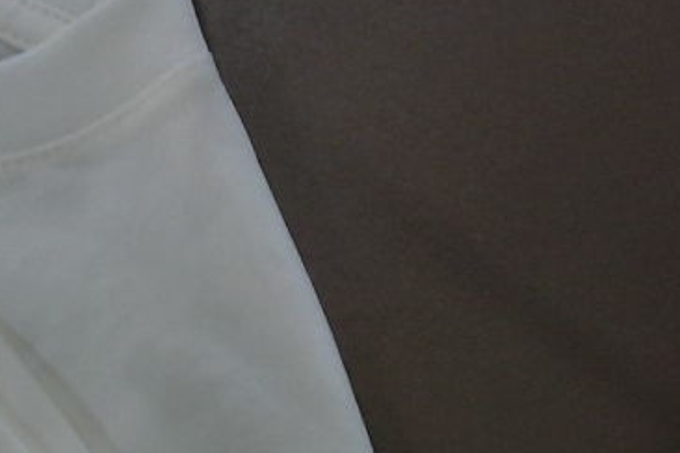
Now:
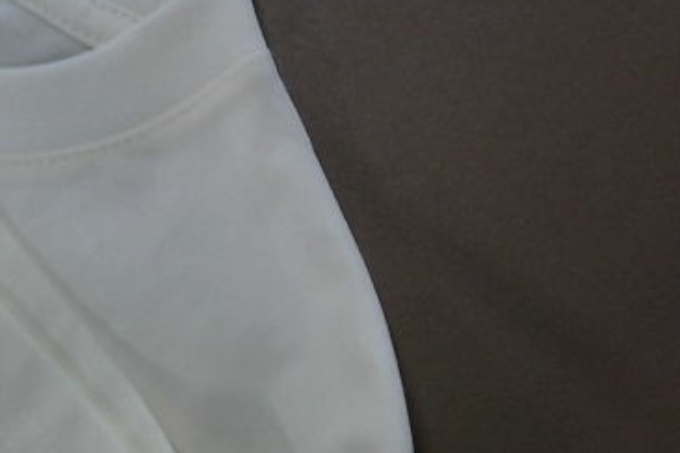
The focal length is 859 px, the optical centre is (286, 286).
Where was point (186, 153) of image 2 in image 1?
[121, 161]
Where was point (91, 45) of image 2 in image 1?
[21, 48]
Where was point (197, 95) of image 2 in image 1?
[134, 100]
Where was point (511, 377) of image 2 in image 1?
[471, 402]
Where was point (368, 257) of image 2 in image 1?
[317, 272]
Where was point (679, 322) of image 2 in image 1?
[648, 341]
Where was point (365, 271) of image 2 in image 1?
[312, 288]
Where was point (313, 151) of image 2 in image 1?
[257, 159]
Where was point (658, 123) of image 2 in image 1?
[623, 130]
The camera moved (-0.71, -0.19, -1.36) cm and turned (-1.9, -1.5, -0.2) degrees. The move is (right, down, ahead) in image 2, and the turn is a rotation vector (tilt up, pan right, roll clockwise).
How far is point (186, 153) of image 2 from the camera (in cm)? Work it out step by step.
Match in image 1: (121, 161)
Lens distortion: small
Without the rotation = (121, 161) rotated by (1.9, 1.5, 0.2) degrees = (144, 132)
Parallax in x = 144 - 186 = -42 px
Pixels from centre = 144 - 286 = -142 px
Depth = (focal length × move right - pixels from centre × move ahead) / parallax = (859 × (-0.71) - (-142) × (-1.36)) / (-42) = (-609.89 - 193.12) / (-42) = -803.01 / (-42) = 19.1 cm
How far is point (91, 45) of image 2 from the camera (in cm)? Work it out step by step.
Match in image 1: (21, 48)
Lens distortion: small
Without the rotation = (21, 48) rotated by (1.9, 1.5, 0.2) degrees = (44, 18)
Parallax in x = 44 - 91 = -47 px
Pixels from centre = 44 - 286 = -242 px
Depth = (focal length × move right - pixels from centre × move ahead) / parallax = (859 × (-0.71) - (-242) × (-1.36)) / (-47) = (-609.89 - 329.12) / (-47) = -939.01 / (-47) = 20.0 cm
